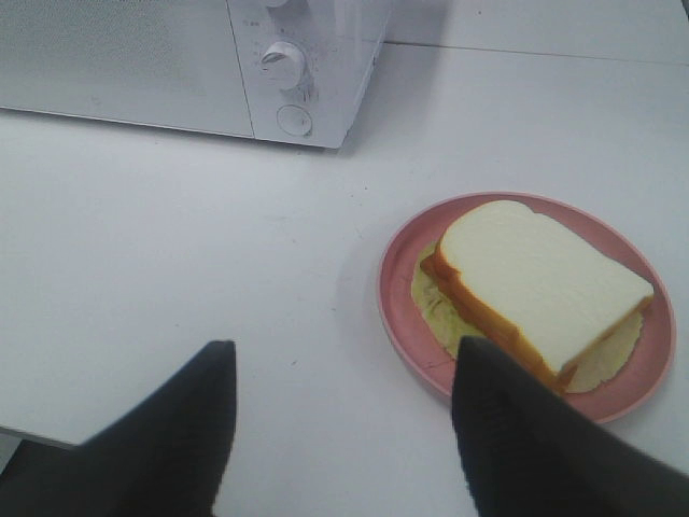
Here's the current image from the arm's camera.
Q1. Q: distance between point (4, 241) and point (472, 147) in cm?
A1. 45.6 cm

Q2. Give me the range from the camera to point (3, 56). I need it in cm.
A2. 54.7 cm

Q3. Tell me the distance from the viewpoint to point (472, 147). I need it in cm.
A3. 56.4 cm

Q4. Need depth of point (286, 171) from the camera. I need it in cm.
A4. 54.5 cm

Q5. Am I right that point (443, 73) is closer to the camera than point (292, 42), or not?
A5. no

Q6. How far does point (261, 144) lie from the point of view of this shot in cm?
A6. 57.5 cm

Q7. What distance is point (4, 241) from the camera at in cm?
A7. 49.1 cm

